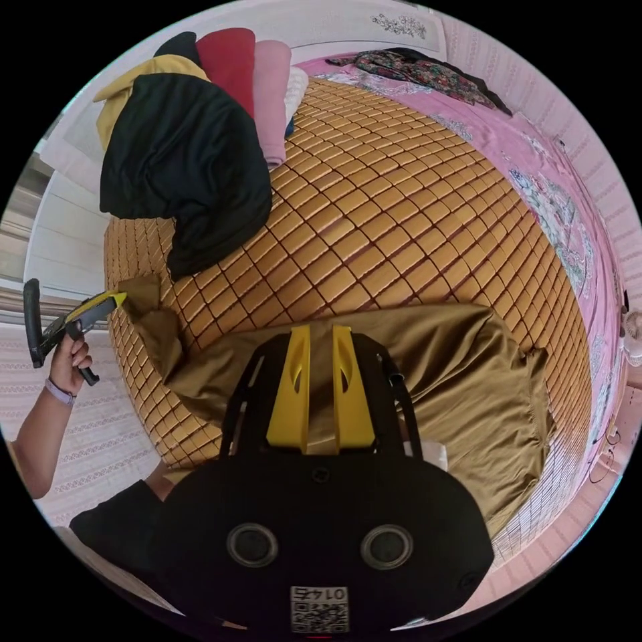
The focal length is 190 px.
Q1. Is the gap between the camera and pixel (358, 292) smaller than 40 centimetres? (yes/no)
A1. yes

Q2. how far away is pixel (395, 168) from the camera in this shot
[cm] Number only.
A2. 21.5

Q3. Depth reading at pixel (467, 215) in cm? Number only.
A3. 19.8

